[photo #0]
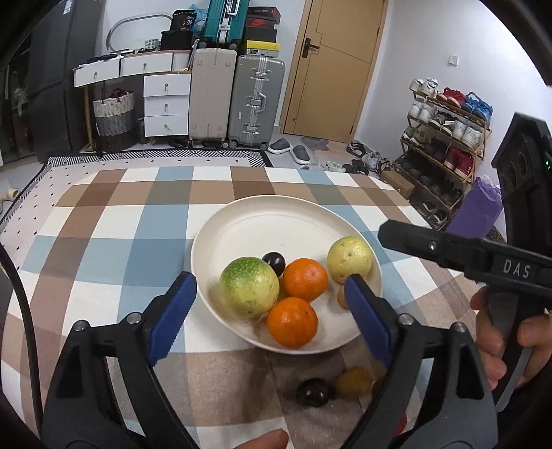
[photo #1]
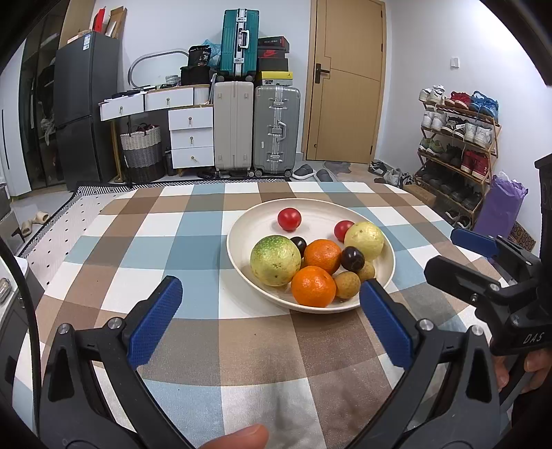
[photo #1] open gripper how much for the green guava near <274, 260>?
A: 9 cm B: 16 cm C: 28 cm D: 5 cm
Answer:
D
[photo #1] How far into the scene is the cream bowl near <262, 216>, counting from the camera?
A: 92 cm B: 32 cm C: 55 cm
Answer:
B
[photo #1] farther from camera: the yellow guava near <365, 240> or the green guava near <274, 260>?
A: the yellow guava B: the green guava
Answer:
A
